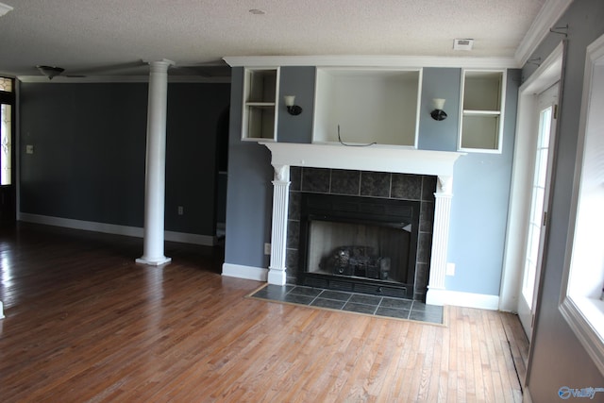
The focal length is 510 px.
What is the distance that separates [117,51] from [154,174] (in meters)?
1.34

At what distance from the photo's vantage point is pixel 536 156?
13.9 feet

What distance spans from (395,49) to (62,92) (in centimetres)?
554

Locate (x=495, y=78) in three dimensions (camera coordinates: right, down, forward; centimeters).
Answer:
(178, -113, 465)

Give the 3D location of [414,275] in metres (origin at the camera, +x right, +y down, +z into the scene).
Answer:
(1.06, 0.69, 4.76)

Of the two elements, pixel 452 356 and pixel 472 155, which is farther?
pixel 472 155

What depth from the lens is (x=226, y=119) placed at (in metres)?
6.97

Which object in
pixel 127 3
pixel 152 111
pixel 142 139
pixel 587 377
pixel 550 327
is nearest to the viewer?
pixel 587 377

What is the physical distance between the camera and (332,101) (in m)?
5.14

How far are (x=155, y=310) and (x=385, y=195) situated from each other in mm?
2291

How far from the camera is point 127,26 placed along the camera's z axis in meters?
3.97

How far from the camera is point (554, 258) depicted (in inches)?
98.5

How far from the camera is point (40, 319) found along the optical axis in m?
3.81

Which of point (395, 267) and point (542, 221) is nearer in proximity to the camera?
point (542, 221)

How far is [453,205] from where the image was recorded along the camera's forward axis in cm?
463

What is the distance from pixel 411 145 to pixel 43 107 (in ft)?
19.5

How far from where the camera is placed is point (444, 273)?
4.64m

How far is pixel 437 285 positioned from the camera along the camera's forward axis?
15.3ft

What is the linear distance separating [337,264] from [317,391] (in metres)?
2.22

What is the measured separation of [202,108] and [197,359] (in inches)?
169

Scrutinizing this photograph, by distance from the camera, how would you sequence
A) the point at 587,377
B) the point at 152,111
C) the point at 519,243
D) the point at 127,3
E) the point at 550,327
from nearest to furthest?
1. the point at 587,377
2. the point at 550,327
3. the point at 127,3
4. the point at 519,243
5. the point at 152,111

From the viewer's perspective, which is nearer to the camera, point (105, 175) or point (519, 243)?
point (519, 243)

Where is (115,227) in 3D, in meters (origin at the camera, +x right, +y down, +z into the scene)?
(-2.74, 0.39, 7.43)
